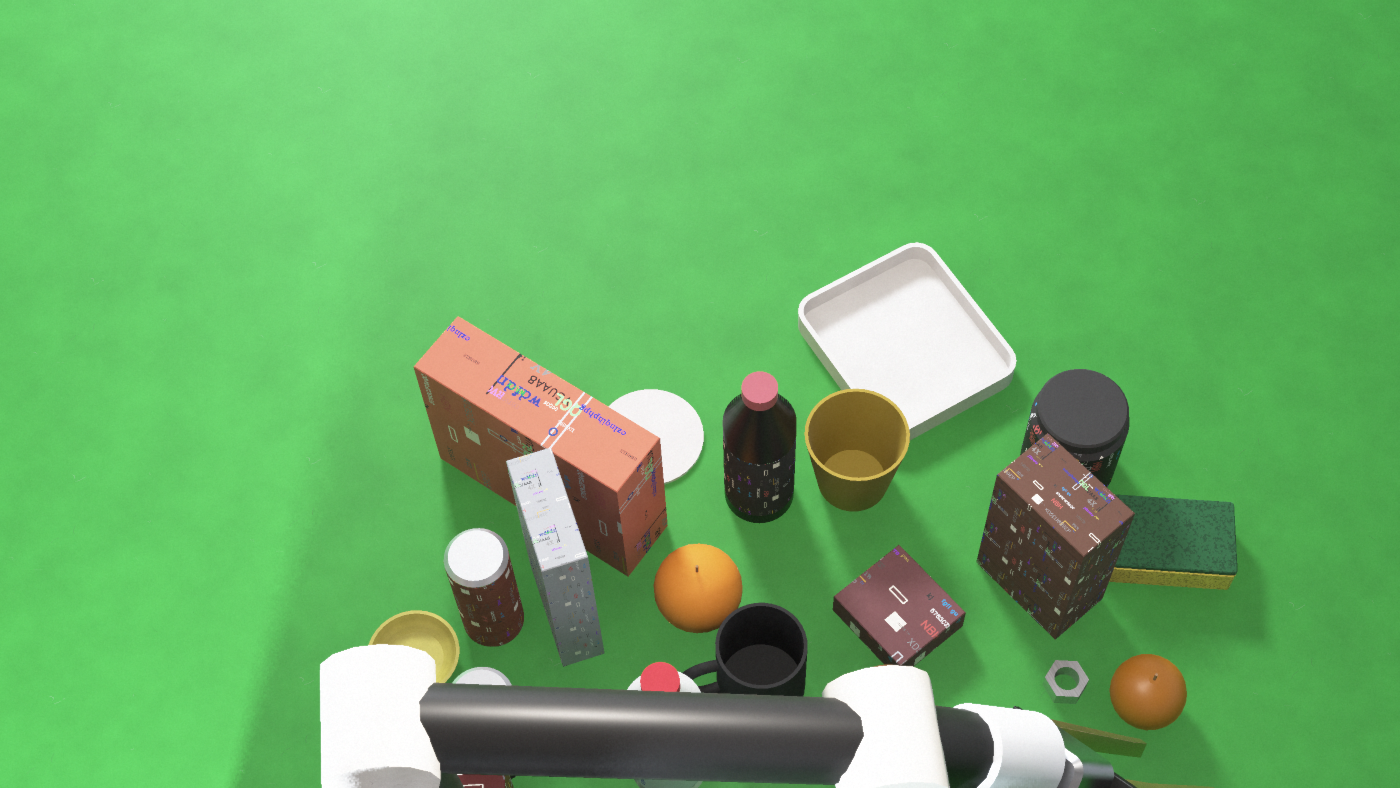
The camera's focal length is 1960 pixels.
am i right that the surface at x=832, y=735 is further from camera than the box @ x=898, y=610
A: No
B: Yes
A
The nut @ x=1067, y=670 — depth?
A: 1.67 meters
B: 5.64 meters
C: 3.07 meters
A
Tell me how far into the scene the surface at x=24, y=683 sits, measured from the camera.
A: 1.06 meters
B: 1.69 meters
B
Estimate how far from the lens the sponge @ x=1178, y=543 is.
A: 0.69 meters
B: 1.08 meters
C: 1.69 meters
C
Where along the depth axis is the bottle @ x=759, y=450, counting from the camera?
A: 1.64 meters
B: 2.31 meters
A
What is the depth value of the surface at x=738, y=650?
A: 2.91 meters
B: 1.69 meters
C: 8.61 meters
D: 5.00 meters
B
